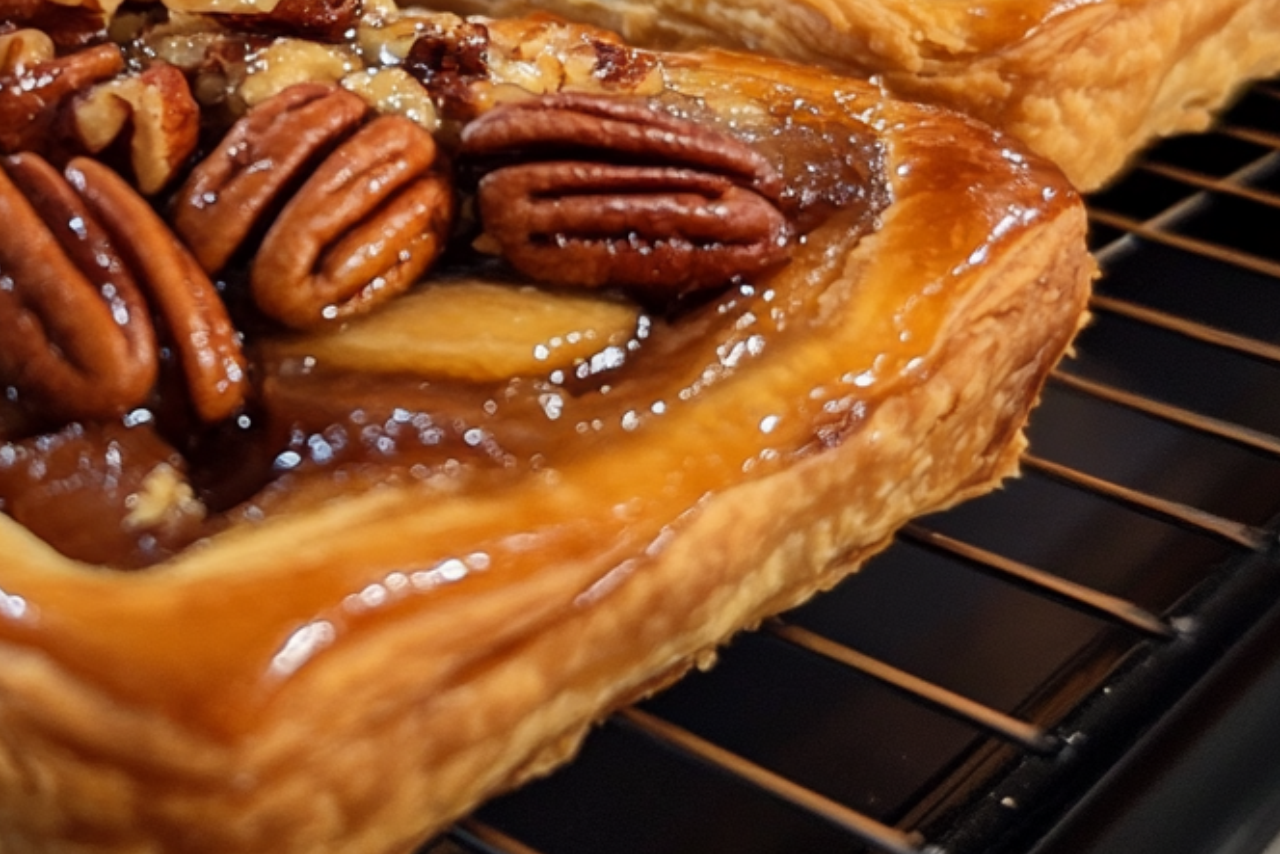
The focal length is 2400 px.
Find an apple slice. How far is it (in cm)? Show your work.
Pixel: (473, 334)
Edges: (270, 346), (644, 320)
Apparent size = √((644 - 270)² + (346 - 320)²) = 375 px
Real size ≈ 2.6 cm
Depth = focal length · real size / apparent size = 2400 · 2.6 / 375 = 16.6 cm
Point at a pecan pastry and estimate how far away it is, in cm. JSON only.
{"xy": [245, 396], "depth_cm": 15.8}
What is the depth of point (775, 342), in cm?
16.5
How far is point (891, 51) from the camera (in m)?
0.220
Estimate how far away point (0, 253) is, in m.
0.158
